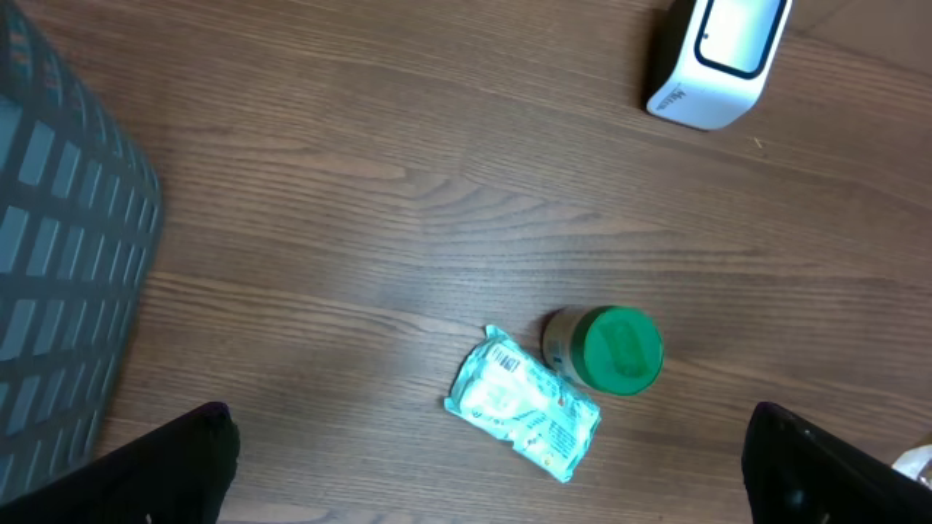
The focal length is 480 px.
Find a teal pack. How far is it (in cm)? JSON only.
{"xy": [513, 399], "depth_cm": 38.4}
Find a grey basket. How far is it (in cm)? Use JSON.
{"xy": [79, 182], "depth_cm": 22.3}
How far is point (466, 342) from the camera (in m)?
0.41
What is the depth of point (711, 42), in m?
0.41
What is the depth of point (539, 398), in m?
0.39
